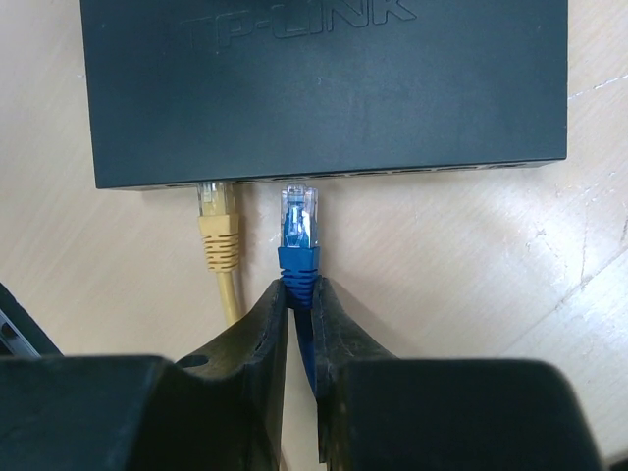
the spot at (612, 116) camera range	12.9 centimetres
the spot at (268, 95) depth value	13.1 centimetres
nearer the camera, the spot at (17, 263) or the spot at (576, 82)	The spot at (576, 82)
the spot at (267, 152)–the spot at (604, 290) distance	12.6 centimetres
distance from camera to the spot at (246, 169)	13.5 centimetres
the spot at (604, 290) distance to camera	13.3 centimetres
